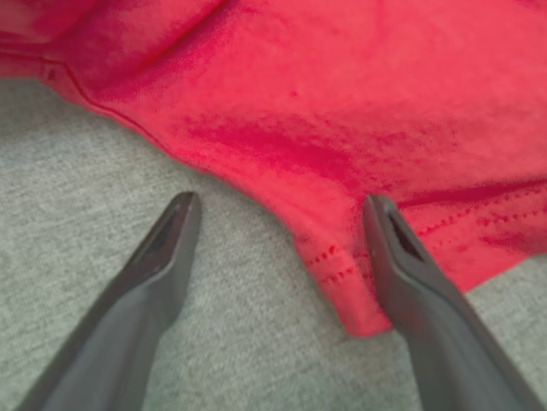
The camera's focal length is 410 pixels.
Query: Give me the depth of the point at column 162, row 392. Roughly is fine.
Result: Looks like 3 in.
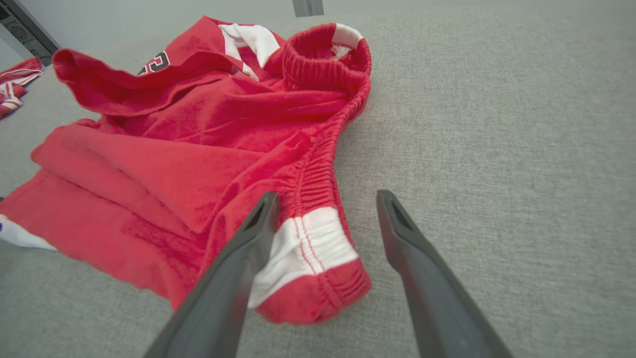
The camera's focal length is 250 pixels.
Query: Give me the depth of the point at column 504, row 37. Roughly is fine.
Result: Looks like 8 in.
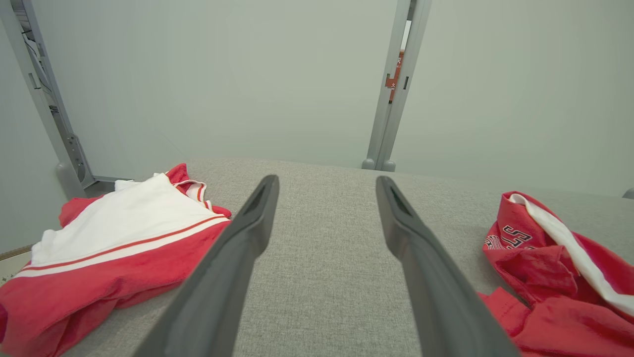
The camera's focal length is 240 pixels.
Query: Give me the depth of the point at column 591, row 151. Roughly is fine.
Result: Looks like 29 in.
